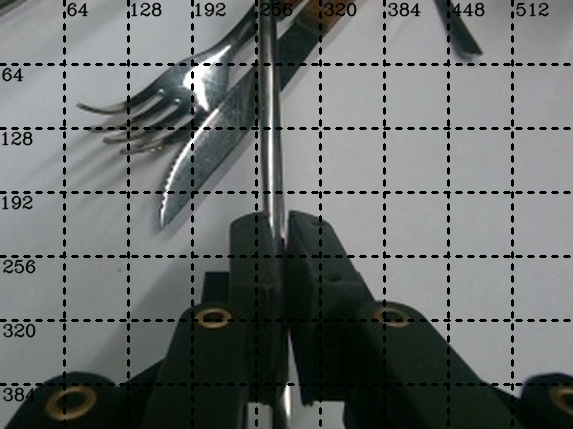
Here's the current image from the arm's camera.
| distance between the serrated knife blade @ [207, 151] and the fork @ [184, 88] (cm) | 2.8 |
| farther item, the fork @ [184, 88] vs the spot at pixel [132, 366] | fork @ [184, 88] |
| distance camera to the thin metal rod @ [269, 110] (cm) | 12.1 |
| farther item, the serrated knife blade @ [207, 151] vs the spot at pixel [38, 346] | serrated knife blade @ [207, 151] |
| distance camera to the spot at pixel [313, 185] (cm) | 14.6 |
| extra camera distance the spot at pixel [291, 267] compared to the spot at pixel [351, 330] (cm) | 2.0 |
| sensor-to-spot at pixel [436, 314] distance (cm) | 13.5 |
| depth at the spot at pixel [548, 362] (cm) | 13.8 |
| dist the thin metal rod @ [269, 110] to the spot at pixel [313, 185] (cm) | 3.5 |
